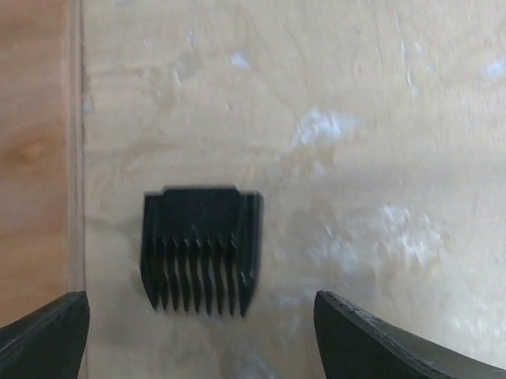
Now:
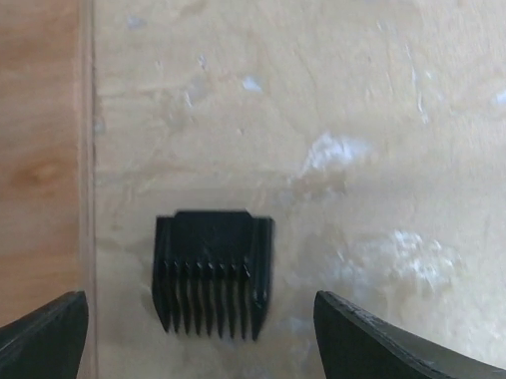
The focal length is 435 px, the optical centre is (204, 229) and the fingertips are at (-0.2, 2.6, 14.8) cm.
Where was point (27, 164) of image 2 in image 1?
[15, 143]
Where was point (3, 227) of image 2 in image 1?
out of view
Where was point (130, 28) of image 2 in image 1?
[118, 5]
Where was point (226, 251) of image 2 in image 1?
[213, 227]
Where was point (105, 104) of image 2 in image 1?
[93, 82]
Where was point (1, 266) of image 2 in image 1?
out of view
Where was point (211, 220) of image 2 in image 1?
[199, 197]
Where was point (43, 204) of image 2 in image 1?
[31, 183]
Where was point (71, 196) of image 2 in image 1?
[59, 175]
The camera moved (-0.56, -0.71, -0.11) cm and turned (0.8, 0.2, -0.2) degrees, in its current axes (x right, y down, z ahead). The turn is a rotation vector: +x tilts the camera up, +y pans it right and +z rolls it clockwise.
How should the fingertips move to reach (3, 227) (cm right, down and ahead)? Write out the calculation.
Match in image 1: out of view, so can't triangulate
Depth ≈ 20.0 cm
Right of the camera = (x − centre x) × depth / focal length = (3 − 204) × 20.0 / 435 = -9.2 cm
Down from the camera = (y − centre y) × depth / focal length = (227 − 229) × 20.0 / 435 = -0.1 cm
From the fingertips = (right, down, depth) − fingertips = (-9.2, -0.1, 20.0) − (-0.2, 2.6, 14.8) = (-9.0, -2.7, 5.2) cm
Between the fingers? no
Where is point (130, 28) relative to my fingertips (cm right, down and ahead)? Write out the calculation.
Match in image 1: (118, 5)
Lens distortion: small
Without the rotation = (118, 5) rotated by (-0.8, -0.2, 0.2) degrees = (118, 12)
Parallax in y = 12 − 28 = -16 px
Pixels from centre = 12 − 229 = -217 px
Depth = (focal length × move down − pixels from centre × move ahead) / parallax = (435 × (-0.71) − (-217) × (-0.11)) / (-16) = (-308.85 − 23.87) / (-16) = -332.72 / (-16) = 20.8 cm
Right of the camera = (x − centre x) × depth / focal length = (130 − 204) × 20.8 / 435 = -3.5 cm
Down from the camera = (y − centre y) × depth / focal length = (28 − 229) × 20.8 / 435 = -9.6 cm
From the fingertips = (right, down, depth) − fingertips = (-3.5, -9.6, 20.8) − (-0.2, 2.6, 14.8) = (-3.3, -12.2, 6.0) cm
Between the fingers? no
